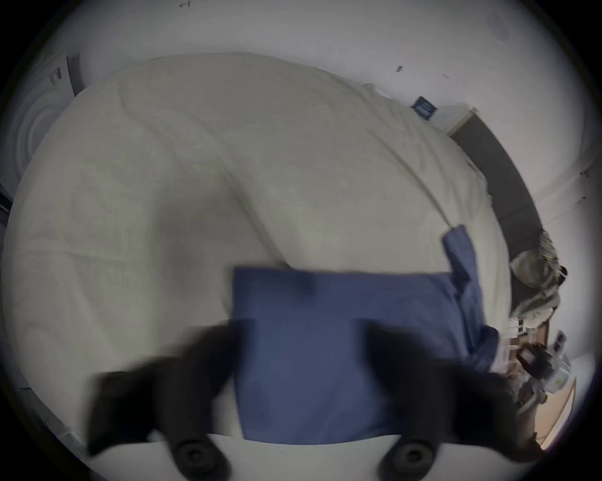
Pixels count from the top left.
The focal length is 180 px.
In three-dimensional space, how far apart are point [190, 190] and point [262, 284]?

13.4 cm

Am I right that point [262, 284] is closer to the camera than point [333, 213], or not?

yes

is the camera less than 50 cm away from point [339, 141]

yes

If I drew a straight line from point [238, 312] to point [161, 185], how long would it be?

17.0 cm

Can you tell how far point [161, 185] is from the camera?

16.3 cm

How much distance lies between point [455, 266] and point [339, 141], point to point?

34.8 cm

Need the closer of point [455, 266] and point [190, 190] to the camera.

point [190, 190]

